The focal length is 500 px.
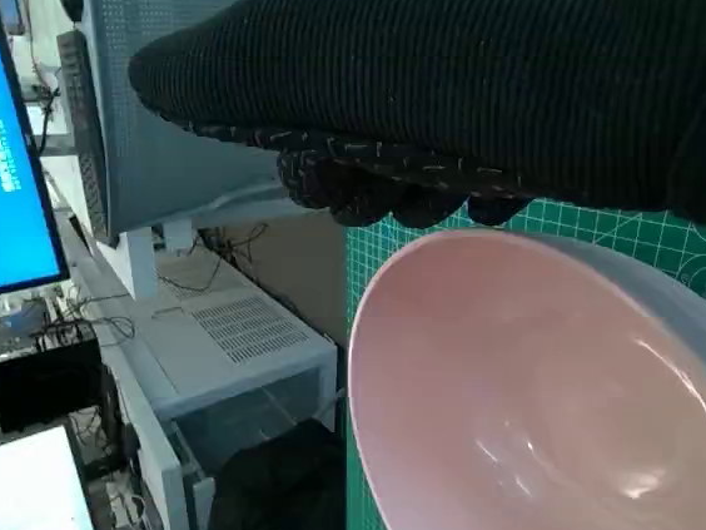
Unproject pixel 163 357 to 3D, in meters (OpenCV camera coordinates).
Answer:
(-0.716, 0.351, 1.901)

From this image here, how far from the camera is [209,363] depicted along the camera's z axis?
6.203ft

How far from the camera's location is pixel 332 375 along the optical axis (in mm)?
2054

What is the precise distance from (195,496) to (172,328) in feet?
2.879

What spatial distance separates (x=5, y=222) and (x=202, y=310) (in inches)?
50.42

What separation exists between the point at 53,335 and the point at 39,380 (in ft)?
0.746

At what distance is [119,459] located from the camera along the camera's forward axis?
1.922 metres

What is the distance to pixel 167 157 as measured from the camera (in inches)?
32.63

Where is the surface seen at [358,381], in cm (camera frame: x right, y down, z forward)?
(0.3, 6.0, 25.7)

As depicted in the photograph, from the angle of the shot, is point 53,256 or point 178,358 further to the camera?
point 178,358

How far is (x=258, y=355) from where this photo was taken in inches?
77.65

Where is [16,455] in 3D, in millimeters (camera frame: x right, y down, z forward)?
(-1074, 609, 1605)

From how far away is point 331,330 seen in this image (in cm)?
210.5

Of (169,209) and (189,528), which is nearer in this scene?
(169,209)

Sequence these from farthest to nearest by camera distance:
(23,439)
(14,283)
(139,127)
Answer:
(23,439) → (14,283) → (139,127)

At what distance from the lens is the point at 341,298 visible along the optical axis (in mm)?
2007

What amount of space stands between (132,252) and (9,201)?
27.7 centimetres

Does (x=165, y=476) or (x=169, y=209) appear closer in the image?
(x=169, y=209)

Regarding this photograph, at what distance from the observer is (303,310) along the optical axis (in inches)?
89.43

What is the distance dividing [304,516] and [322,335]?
1.050 meters

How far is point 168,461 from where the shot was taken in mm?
1336

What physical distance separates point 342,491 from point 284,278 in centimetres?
127.5

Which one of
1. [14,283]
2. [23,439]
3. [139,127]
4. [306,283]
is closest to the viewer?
[139,127]
